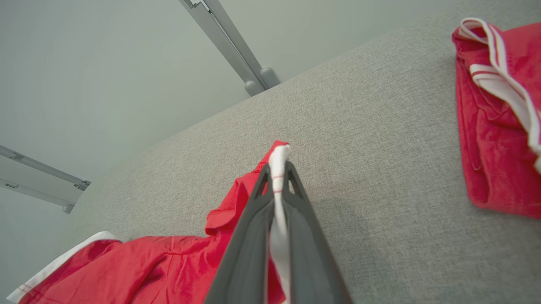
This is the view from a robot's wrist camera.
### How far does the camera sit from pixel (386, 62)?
Approx. 21.7 cm.

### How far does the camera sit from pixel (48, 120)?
Approx. 64.8 cm.

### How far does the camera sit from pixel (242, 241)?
Approx. 6.7 cm.

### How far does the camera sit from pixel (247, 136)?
Approx. 27.4 cm.

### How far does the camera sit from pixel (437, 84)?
Approx. 17.5 cm.

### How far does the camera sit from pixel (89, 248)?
Approx. 23.5 cm.

